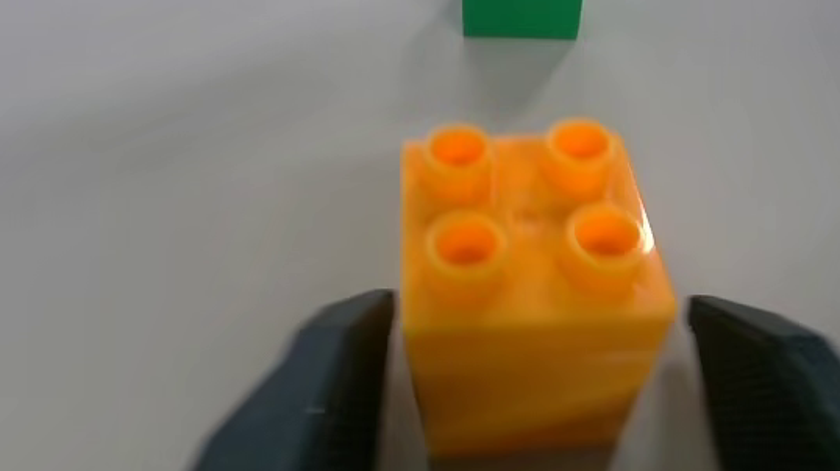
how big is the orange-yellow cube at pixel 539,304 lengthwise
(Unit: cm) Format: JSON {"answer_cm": 4.9}
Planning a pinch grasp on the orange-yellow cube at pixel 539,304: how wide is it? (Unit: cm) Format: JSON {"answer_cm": 3.4}
